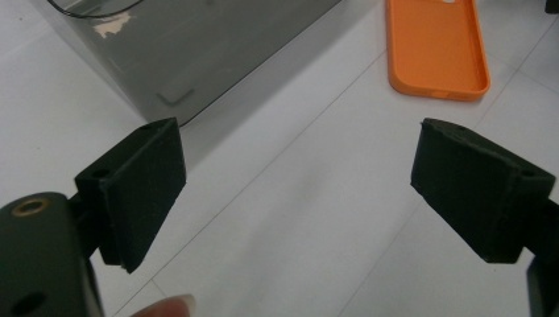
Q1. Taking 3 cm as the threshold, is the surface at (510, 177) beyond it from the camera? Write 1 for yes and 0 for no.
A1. 1

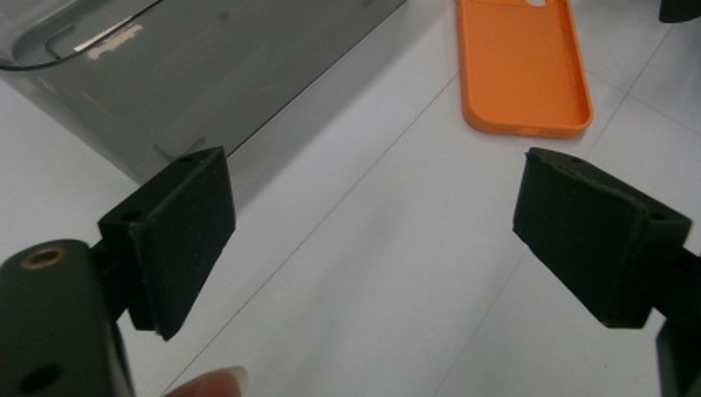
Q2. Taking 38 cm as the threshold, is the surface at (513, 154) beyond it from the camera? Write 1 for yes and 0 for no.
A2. 0

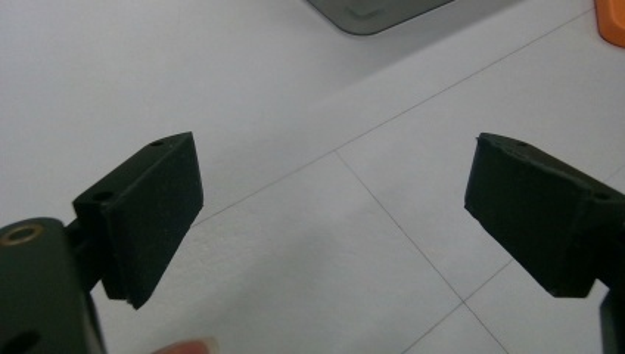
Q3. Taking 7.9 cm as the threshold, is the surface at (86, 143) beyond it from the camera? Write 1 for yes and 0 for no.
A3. 1

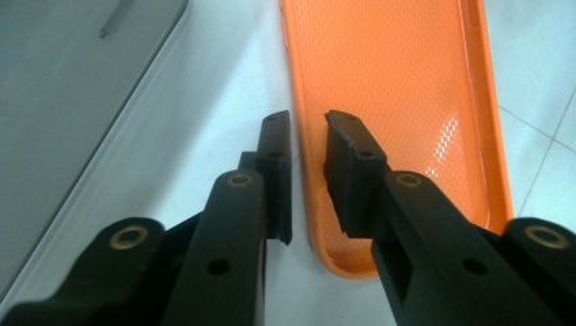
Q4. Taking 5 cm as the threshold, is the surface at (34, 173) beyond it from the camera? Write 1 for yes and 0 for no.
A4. 1

